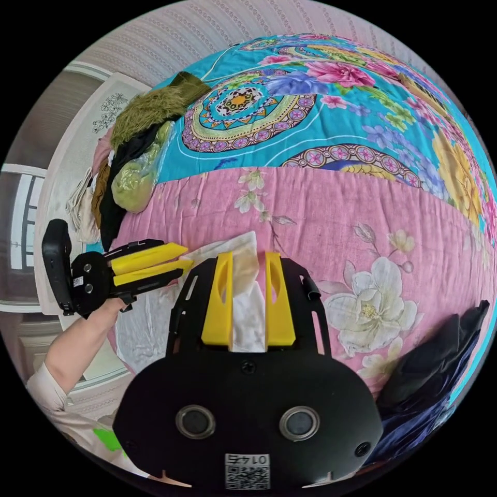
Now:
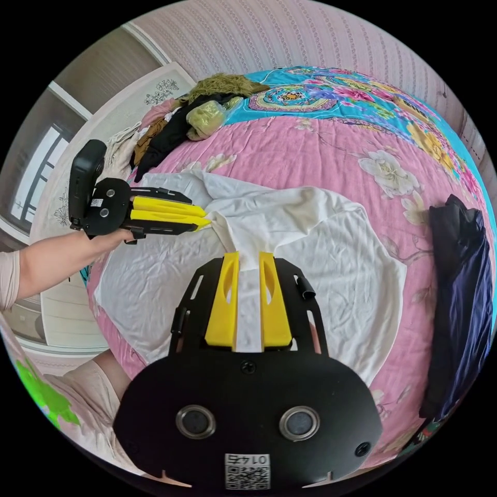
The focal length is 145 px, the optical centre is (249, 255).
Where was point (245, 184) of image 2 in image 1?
hidden
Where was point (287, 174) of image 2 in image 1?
hidden
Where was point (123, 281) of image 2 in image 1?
[135, 356]
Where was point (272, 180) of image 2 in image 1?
hidden
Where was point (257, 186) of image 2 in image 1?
hidden
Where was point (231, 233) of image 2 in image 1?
hidden
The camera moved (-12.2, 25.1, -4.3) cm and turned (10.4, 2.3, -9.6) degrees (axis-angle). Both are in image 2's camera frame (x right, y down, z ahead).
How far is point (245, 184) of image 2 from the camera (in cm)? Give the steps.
Match in image 1: hidden, so can't triangulate
Depth by eye ≈ 23.1 cm
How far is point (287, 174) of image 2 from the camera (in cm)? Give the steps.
Match in image 1: hidden, so can't triangulate
Depth by eye ≈ 21.5 cm
